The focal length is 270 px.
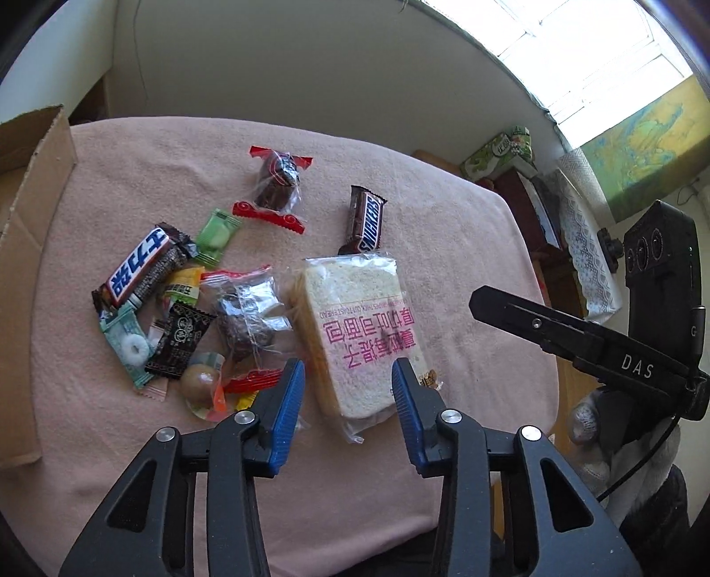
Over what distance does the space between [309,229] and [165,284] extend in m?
0.121

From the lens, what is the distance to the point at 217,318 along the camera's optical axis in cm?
14.9

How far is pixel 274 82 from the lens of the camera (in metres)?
0.492

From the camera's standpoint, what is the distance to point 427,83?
1.808 feet

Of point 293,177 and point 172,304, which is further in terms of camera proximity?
point 293,177

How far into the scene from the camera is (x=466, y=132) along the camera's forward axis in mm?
736

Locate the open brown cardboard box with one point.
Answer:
(27, 249)

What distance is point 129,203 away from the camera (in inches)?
5.87

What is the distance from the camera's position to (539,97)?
572 millimetres

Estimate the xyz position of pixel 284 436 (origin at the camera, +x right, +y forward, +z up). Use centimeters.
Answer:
(-2.1, 7.6, -4.5)

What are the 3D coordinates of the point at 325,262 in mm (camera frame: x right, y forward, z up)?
(-15, 171, 21)

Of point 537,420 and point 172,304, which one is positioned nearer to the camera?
point 172,304

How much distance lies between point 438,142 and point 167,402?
0.966m

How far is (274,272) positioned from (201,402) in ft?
0.342

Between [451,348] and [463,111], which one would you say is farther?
[463,111]

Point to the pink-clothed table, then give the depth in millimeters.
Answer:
(466,231), 325 millimeters

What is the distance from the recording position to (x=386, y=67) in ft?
1.638

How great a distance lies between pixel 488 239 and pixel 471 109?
0.603m

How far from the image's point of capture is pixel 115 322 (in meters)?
0.117
